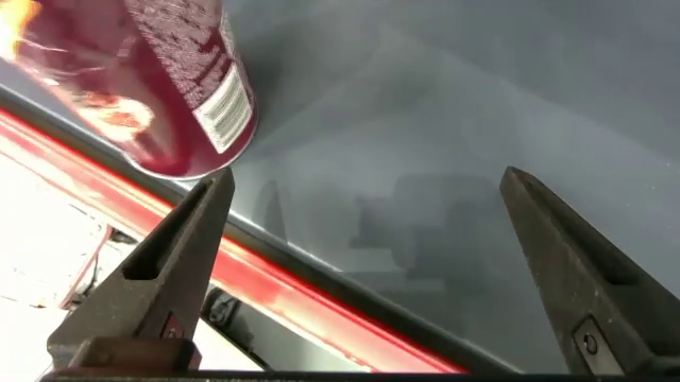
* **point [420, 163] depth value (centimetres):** 16.7
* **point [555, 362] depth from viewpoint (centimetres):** 14.2
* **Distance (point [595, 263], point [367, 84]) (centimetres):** 12.9
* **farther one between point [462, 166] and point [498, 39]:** point [498, 39]
